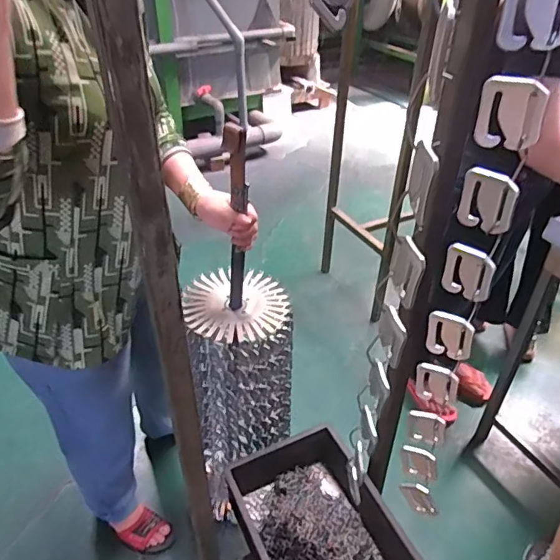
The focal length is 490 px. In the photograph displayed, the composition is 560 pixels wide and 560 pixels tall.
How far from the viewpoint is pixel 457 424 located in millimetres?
1610

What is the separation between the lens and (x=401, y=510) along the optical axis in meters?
1.383

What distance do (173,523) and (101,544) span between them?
18.5 centimetres

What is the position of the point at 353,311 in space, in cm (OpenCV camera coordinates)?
(30.5, 13.0, 202.9)

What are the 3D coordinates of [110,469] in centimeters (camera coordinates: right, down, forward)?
(-37.1, 41.6, 107.5)

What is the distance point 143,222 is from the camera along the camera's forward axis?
43.1cm

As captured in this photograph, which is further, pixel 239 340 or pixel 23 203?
pixel 239 340

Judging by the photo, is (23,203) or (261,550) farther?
(261,550)

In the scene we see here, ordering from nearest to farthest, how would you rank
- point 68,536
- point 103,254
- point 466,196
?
point 466,196 → point 103,254 → point 68,536

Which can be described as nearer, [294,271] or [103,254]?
[103,254]

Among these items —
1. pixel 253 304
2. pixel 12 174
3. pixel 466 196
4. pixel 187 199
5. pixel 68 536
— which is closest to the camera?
pixel 466 196

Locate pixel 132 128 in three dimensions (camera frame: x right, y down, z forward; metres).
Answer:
(-0.115, -0.119, 0.385)

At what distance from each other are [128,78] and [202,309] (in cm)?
61.0

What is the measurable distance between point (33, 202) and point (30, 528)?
40.42 inches

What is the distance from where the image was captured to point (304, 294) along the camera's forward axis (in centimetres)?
218.4

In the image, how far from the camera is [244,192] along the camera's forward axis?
0.795 m

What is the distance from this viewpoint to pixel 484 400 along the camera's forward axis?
1.617 m

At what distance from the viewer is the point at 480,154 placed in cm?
113.1

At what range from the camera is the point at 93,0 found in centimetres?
32.7

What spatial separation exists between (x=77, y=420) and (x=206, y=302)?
1.096 ft

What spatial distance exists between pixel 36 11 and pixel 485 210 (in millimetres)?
533

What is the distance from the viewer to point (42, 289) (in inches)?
27.98

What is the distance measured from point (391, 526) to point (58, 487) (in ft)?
3.047
